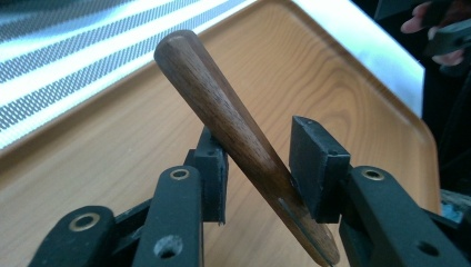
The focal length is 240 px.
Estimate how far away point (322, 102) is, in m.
0.239
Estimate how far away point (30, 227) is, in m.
0.099
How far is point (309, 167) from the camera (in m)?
0.084
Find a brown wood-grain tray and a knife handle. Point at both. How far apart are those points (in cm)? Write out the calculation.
Brown wood-grain tray: pixel (93, 160), depth ≈ 12.2 cm
Knife handle: pixel (186, 62), depth ≈ 7.1 cm
Difference in the image plane ≈ 6.7 cm
Depth difference = 12.2 - 7.1 = 5.1 cm
Total distance = √(difference in the image plane² + depth difference²) = √(6.7² + 5.1²) = 8.4 cm
